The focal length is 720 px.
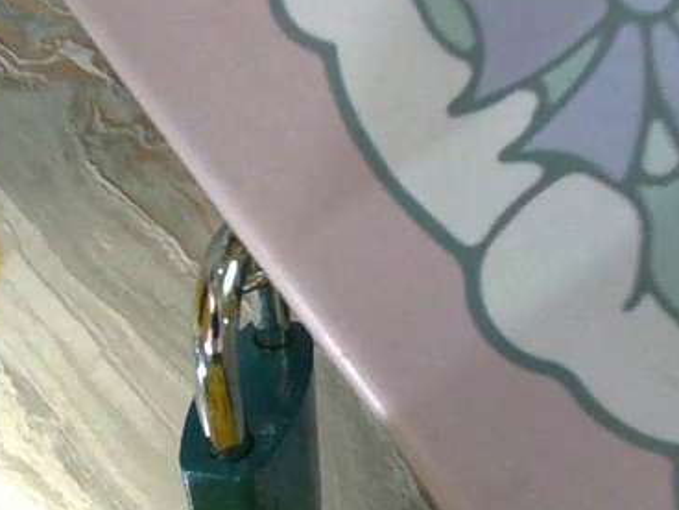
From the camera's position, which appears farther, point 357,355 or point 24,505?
point 24,505

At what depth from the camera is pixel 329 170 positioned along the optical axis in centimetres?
5.0

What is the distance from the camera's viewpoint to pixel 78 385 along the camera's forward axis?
4.69 inches

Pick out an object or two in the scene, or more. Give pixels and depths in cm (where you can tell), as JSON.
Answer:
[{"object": "box", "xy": [572, 143]}, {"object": "padlock", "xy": [251, 457], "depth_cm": 7.0}]

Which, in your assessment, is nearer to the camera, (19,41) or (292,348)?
(292,348)

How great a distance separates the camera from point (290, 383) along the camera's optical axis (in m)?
0.076

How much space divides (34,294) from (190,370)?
3.1 cm

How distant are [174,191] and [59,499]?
57mm

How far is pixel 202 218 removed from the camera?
12.1 cm

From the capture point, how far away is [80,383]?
119 millimetres

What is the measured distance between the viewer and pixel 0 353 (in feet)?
0.395

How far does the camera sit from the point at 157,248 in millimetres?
121

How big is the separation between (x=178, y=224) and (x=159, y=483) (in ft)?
0.145

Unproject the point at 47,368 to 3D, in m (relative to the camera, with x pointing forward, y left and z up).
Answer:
(0.120, 0.051, -0.020)

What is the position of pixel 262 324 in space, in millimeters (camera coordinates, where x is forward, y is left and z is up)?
(78, 8, -8)

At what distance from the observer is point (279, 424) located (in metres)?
0.073

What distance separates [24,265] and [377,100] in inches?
3.67

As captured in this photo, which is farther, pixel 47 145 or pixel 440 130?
pixel 47 145
